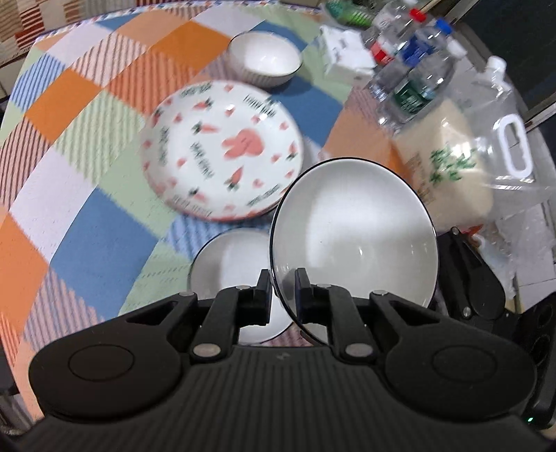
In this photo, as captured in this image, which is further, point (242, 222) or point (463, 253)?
point (242, 222)

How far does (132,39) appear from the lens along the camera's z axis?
14.06 inches

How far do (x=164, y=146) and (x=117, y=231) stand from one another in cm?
12.2

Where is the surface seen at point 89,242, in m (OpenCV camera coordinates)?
(-0.241, 0.037, 0.259)

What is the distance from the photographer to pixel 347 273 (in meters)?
0.18

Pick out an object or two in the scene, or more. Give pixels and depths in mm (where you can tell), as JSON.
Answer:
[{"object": "water bottles", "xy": [412, 63]}, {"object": "white bowl", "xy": [351, 236], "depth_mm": 184}, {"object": "table", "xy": [87, 174], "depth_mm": 279}]

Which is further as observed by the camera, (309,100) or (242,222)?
(309,100)

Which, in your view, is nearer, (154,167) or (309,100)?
(154,167)

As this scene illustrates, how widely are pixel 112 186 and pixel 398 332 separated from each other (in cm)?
34.7

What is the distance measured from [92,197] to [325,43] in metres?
0.50

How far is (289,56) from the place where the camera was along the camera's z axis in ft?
1.27

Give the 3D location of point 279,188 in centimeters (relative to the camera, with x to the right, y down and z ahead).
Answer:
(-0.2, -2.9, 31.1)

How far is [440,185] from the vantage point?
13.59 inches

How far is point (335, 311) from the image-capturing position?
0.265 ft

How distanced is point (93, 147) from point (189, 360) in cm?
36.2

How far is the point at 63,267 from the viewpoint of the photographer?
0.775 feet

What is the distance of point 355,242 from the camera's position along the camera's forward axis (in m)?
0.18

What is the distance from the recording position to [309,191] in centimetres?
17.6
